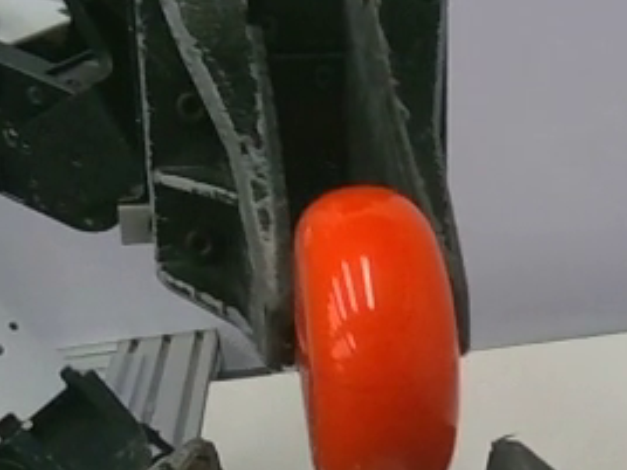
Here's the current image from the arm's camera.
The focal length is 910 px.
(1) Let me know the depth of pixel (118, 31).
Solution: About 31.3 centimeters.
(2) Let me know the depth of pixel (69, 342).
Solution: About 83.3 centimeters.
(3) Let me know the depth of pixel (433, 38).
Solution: About 18.6 centimeters.
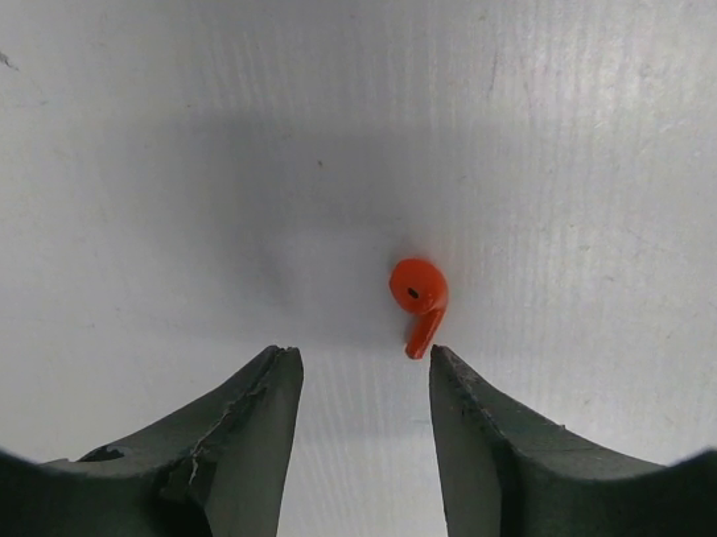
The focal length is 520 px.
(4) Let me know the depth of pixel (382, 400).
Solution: About 17.0 centimeters.
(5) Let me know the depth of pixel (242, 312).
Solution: About 16.2 centimeters.
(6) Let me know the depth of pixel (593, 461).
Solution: About 6.6 centimeters.
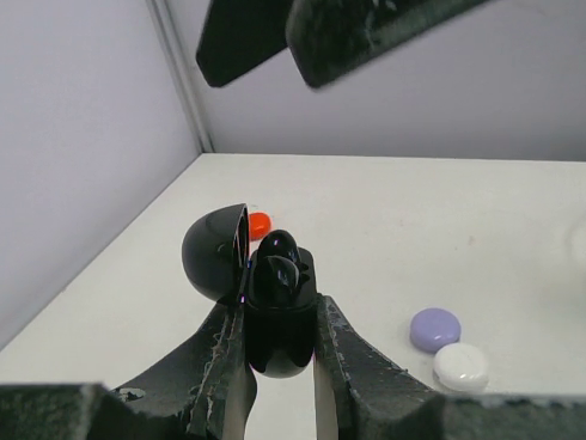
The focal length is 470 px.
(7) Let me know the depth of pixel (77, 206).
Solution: About 71.3 centimeters.
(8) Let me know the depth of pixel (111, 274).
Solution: About 67.9 centimeters.
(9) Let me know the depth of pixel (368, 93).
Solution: About 79.5 centimeters.
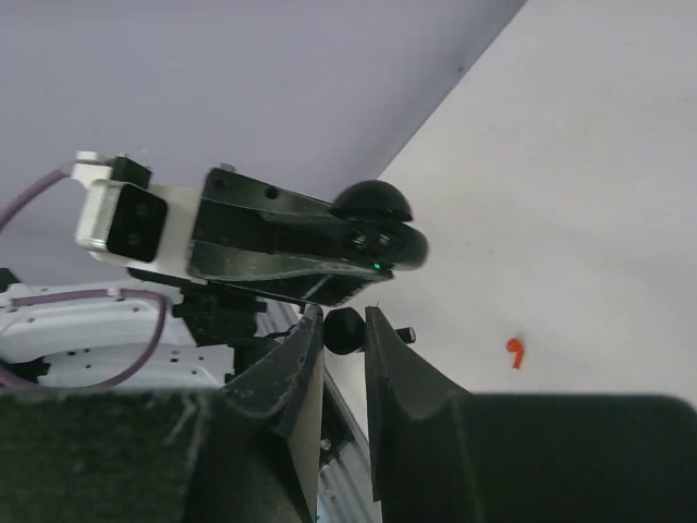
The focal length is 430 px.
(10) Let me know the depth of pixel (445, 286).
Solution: About 54.3 centimeters.
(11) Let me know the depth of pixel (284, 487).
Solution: About 6.2 centimeters.
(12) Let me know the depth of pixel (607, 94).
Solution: About 51.8 centimeters.
